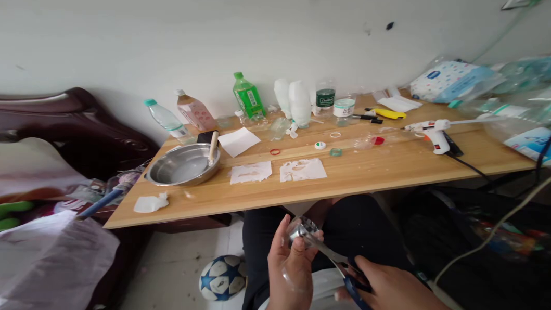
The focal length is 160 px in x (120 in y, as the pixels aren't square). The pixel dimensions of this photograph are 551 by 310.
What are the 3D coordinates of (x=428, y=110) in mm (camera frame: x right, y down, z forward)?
(510, -195, 550)

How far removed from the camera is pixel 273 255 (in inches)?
9.76

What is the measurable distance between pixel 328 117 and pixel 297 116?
147mm

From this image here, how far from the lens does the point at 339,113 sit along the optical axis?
0.516 metres

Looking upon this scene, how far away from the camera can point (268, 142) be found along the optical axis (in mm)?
552

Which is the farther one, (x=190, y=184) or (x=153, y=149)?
(x=153, y=149)

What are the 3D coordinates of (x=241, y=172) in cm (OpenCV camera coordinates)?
(-9.4, 6.5, 46.6)

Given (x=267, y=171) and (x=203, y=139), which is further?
(x=203, y=139)

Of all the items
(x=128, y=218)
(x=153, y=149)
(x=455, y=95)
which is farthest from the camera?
(x=153, y=149)

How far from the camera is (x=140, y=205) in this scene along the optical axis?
0.395 m

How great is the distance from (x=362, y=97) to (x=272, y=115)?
1.254 feet

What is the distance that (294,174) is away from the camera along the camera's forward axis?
16.56 inches

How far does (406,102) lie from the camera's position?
588mm

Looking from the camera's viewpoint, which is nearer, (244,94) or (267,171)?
(267,171)

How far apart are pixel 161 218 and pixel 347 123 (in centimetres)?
64.4

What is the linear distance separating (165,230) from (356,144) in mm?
1245

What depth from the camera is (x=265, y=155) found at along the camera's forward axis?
1.654 feet

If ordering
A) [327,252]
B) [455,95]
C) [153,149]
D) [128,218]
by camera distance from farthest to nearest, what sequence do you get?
[153,149] > [455,95] > [128,218] > [327,252]

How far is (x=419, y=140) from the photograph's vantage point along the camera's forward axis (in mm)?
449

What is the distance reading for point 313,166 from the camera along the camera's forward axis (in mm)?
431

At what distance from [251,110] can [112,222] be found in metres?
0.591

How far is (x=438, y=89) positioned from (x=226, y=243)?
4.435 feet

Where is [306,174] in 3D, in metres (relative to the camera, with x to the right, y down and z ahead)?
(0.079, 0.066, 0.412)
